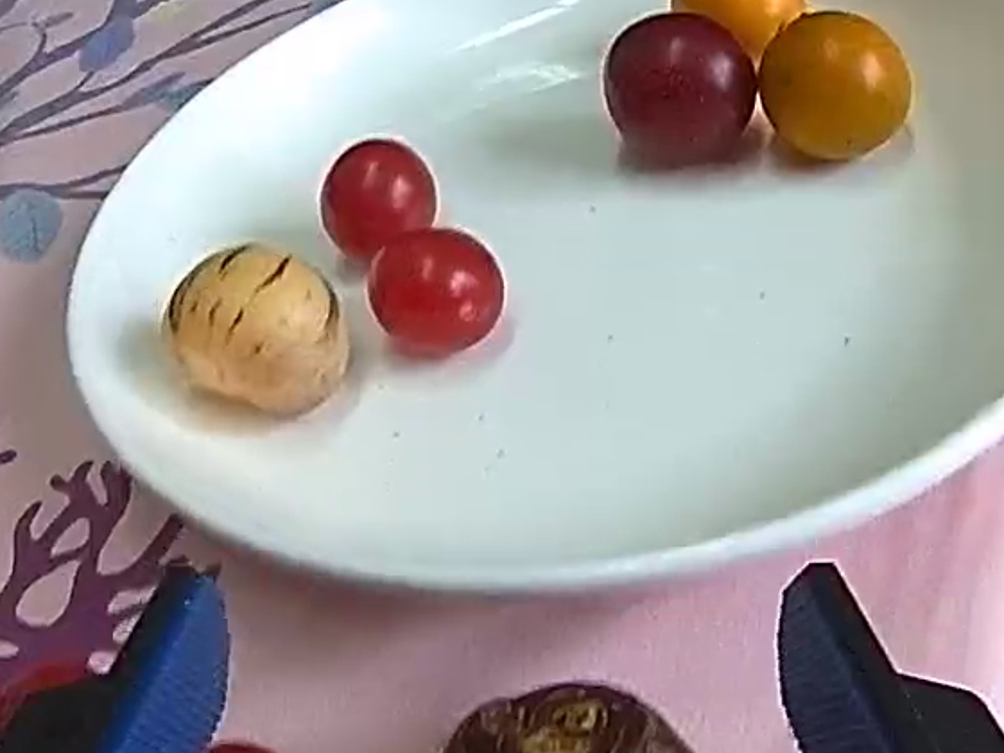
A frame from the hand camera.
Prompt: Would a hand coming straight in from the right edge of the frame pass the cherry tomato at pixel (434, 291)'s horizontal position before reaching the striped pepino melon's?
Response: yes

Prompt: Does the striped pepino melon come after or before the image centre in a left-to-right scan?
Response: before

